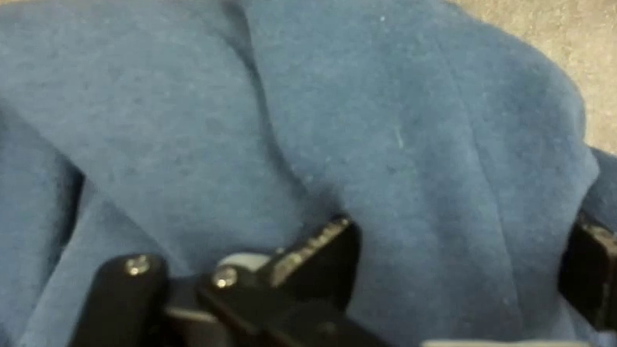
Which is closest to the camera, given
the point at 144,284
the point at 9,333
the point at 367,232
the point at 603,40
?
the point at 144,284

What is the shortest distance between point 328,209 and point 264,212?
1.6 cm

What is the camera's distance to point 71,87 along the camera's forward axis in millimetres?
154

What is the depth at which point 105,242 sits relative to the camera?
0.16 m

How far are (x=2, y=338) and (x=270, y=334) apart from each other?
0.424ft

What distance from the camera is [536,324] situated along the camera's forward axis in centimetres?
13.5

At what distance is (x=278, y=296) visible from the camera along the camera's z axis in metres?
0.11

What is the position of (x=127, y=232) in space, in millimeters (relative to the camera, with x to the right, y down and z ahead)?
(-49, 16, 158)

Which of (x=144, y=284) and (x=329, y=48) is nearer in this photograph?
(x=144, y=284)

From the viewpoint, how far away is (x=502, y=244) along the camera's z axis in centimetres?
13.6

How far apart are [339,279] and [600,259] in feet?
0.19

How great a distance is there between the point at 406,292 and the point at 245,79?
7.1 cm

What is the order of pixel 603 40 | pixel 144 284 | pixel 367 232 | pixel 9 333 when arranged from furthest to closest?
pixel 603 40 > pixel 9 333 > pixel 367 232 > pixel 144 284

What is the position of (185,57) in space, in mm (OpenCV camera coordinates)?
(-34, -33, 159)

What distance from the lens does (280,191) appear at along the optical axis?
149mm

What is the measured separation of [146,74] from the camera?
0.16 metres

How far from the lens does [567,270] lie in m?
0.13

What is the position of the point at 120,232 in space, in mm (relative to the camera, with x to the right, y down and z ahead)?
(-51, 16, 159)

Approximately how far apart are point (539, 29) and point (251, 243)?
1060 millimetres

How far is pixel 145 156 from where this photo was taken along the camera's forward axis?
0.15 meters

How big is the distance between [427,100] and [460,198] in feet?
0.09

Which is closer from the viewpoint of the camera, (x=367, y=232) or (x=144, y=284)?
(x=144, y=284)

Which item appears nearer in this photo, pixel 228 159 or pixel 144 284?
pixel 144 284
